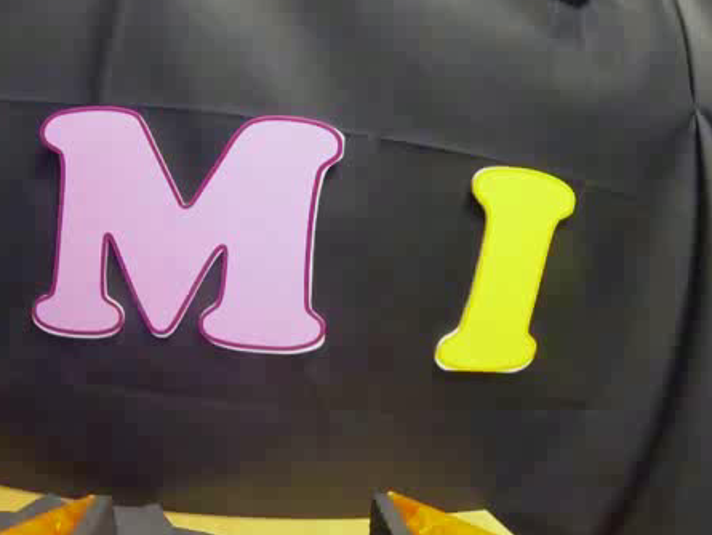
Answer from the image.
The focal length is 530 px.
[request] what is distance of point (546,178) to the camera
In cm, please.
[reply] approximately 67.0 cm
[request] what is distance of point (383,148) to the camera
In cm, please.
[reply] approximately 60.9 cm
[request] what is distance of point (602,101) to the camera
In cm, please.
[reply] approximately 69.3 cm
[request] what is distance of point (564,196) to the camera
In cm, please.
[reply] approximately 68.2 cm
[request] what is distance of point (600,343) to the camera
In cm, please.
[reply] approximately 74.2 cm
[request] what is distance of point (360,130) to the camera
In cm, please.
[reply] approximately 59.8 cm
